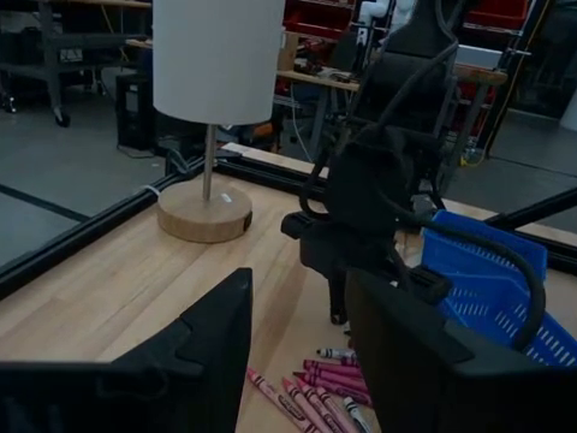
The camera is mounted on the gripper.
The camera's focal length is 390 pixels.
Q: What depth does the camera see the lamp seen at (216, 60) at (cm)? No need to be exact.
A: 43
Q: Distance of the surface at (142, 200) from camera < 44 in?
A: yep
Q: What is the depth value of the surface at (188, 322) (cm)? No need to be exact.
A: 7
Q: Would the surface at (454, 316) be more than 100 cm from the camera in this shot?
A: nope
